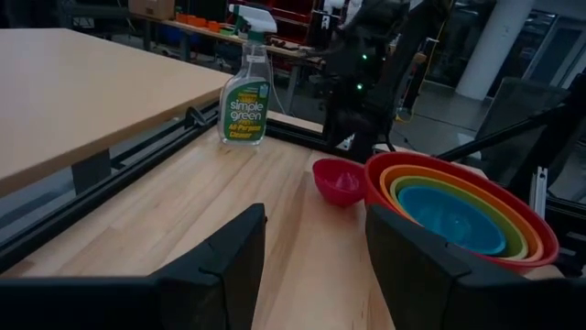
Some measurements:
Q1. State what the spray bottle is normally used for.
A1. Spraying cleaner on surfaces

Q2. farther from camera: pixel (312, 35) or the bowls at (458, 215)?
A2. pixel (312, 35)

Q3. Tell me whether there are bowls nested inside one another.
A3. Yes, several colorful bowls are nested together on the right.

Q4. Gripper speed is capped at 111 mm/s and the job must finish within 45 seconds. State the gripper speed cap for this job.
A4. The gripper speed is capped at 111 mm/s.

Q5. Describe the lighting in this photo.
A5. The lighting is fairly dim, with the dark gripper fingers and background equipment in shadow.

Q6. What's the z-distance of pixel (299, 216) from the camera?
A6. 49.0 centimetres

